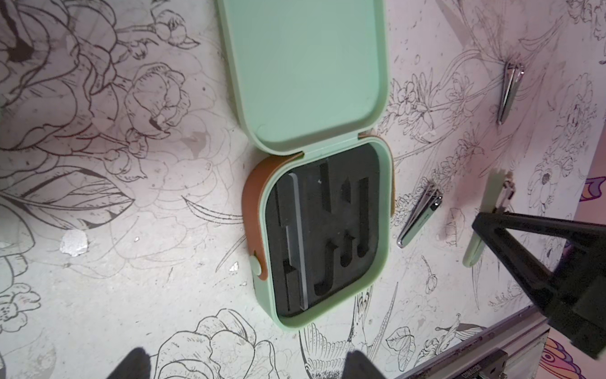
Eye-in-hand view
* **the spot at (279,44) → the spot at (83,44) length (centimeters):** 9.4
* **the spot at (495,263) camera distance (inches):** 16.5
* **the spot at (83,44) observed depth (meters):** 0.110
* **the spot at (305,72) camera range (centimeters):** 17.9
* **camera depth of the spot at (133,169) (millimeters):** 131
